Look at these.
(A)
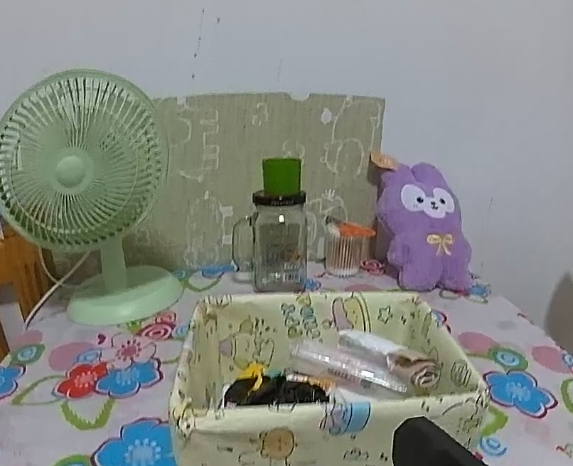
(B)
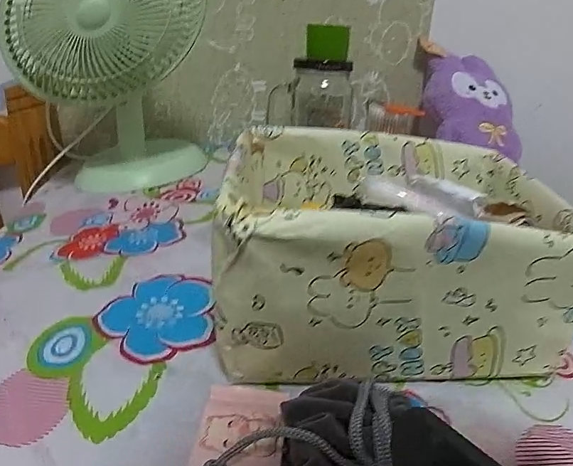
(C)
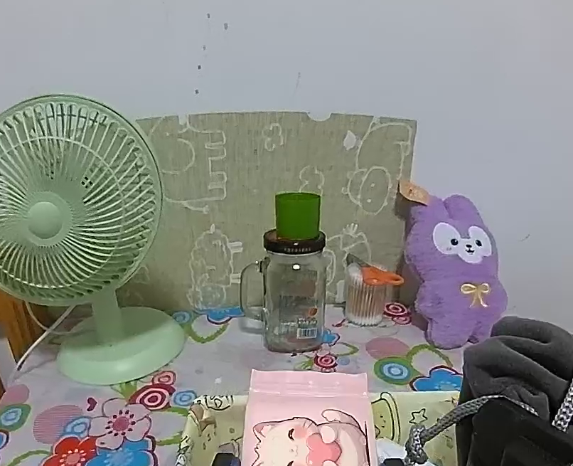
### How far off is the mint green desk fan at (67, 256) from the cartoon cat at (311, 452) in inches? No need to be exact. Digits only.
14

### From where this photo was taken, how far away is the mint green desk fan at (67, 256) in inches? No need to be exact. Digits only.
15

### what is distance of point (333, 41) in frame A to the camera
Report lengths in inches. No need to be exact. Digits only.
26

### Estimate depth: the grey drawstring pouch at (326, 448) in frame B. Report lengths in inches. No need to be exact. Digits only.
6

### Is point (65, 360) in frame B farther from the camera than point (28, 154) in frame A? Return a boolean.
false

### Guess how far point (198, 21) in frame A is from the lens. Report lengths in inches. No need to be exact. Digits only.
25

